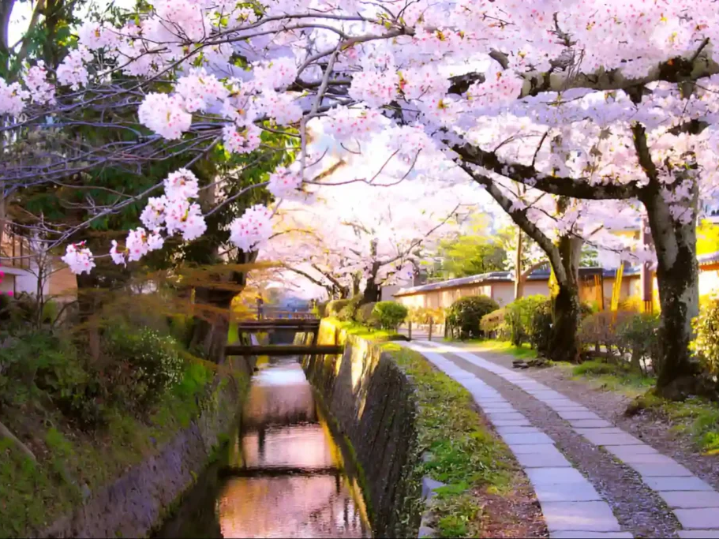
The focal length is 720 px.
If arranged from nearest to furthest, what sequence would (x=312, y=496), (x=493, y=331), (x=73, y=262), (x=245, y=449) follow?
(x=73, y=262)
(x=312, y=496)
(x=245, y=449)
(x=493, y=331)

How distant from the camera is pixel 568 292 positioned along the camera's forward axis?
15.6 meters

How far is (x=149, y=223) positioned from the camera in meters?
5.22

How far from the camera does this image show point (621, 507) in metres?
5.77

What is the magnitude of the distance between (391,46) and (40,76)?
11.6ft

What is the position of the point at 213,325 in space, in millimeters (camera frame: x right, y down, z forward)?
(-3824, 1468, 19014)

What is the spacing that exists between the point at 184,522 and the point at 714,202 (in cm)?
1182

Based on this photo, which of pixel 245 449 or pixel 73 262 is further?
pixel 245 449

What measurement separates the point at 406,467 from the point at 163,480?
560cm

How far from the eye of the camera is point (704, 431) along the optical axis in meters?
8.16

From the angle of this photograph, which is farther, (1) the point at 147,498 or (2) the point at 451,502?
(1) the point at 147,498

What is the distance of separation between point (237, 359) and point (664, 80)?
84.2 ft

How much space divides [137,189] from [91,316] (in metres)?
2.73

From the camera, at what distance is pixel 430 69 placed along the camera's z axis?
6833 mm

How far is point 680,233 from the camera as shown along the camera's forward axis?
9.85 metres

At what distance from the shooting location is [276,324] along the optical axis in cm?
2679

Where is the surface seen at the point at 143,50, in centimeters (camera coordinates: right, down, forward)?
(-213, -216, 716)

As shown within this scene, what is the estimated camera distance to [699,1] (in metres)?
6.78

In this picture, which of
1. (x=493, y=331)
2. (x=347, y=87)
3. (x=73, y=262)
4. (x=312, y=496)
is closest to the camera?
(x=73, y=262)

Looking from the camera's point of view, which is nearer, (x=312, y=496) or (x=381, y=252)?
(x=312, y=496)

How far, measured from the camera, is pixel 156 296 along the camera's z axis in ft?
42.5

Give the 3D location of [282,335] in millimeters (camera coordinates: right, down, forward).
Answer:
(-5605, 4798, 53099)

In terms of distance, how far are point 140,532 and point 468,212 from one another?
18.4 meters
